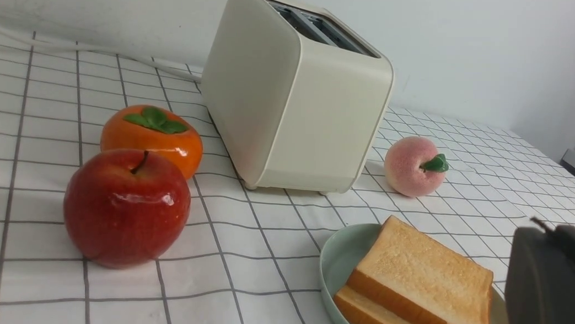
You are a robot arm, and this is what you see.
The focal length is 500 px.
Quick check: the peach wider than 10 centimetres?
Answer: no
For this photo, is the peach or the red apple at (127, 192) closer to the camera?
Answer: the red apple
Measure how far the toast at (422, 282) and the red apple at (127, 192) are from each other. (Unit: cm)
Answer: 22.7 centimetres
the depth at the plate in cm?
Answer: 44.5 centimetres
